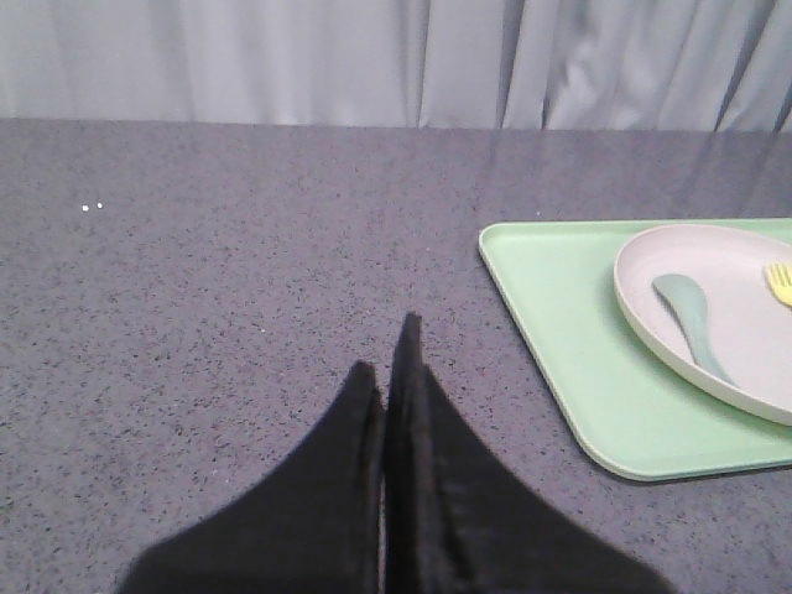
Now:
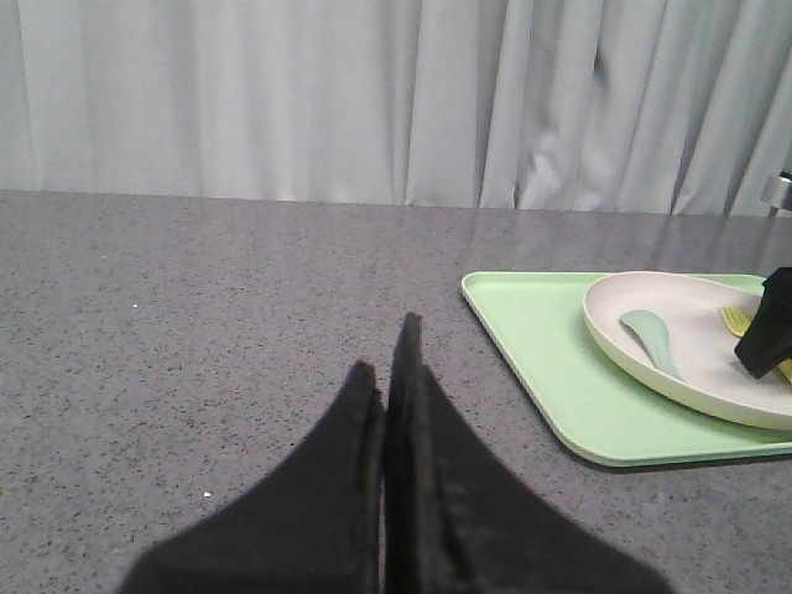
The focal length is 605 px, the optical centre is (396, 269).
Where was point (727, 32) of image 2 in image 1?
out of view
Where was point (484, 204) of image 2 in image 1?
[508, 125]
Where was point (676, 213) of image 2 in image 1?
[722, 131]
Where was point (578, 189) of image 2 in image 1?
[615, 104]
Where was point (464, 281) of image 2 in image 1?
[482, 236]
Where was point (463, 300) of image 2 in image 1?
[480, 259]
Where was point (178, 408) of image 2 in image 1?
[166, 411]
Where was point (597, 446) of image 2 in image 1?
[620, 453]
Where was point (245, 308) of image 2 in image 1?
[240, 274]
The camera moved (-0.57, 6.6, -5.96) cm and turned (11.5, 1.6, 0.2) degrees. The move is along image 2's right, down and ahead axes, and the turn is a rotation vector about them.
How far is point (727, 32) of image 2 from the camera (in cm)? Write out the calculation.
Same point in image 1: out of view, so can't triangulate
Depth by eye ≈ 83.0 cm
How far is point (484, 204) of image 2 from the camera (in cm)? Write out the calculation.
Same point in image 1: (508, 125)
Lens distortion: small
Corrected for the turn = (508, 125) rotated by (-11.5, -1.6, -0.2) degrees = (488, 249)
Parallax in y = 249 − 204 = 45 px
Pixels from centre = 249 − 269 = -20 px
Depth = (focal length × move down − pixels from centre × move ahead) / parallax = (605 × 6.6 − (-20) × (-5.96)) / 45 = (3993 − 119.2) / 45 = 3873.8 / 45 = 86.1 cm
